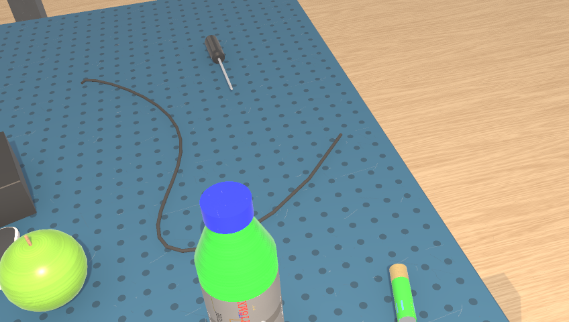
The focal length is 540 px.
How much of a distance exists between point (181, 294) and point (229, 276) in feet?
0.483

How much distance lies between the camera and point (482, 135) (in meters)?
1.955

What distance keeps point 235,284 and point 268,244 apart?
31 mm

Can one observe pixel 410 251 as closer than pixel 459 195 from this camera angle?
Yes

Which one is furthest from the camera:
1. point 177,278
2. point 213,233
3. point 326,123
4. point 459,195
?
point 459,195

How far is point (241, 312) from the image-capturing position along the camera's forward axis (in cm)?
33.6

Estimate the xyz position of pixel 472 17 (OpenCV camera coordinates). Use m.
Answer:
(0.927, -0.708, 2.661)

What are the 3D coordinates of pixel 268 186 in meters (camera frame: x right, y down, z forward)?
(-0.017, 0.026, 0.541)

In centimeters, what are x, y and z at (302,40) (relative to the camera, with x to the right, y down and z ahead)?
(2.6, -17.2, 77.1)

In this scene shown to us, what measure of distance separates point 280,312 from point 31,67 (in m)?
0.575

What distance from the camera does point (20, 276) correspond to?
1.328 ft

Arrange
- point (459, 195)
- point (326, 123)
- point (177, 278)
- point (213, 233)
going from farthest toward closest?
1. point (459, 195)
2. point (326, 123)
3. point (177, 278)
4. point (213, 233)

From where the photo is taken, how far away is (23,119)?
0.660 meters

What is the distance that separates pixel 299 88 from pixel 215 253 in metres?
0.394

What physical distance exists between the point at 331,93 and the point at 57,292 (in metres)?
0.387

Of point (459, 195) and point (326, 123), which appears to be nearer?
point (326, 123)

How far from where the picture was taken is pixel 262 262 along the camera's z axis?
323mm

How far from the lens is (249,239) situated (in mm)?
315

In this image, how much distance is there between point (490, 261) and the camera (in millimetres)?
1524

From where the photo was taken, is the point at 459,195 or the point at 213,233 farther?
the point at 459,195

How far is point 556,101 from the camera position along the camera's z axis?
2.088 m

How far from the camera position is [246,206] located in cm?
30.2
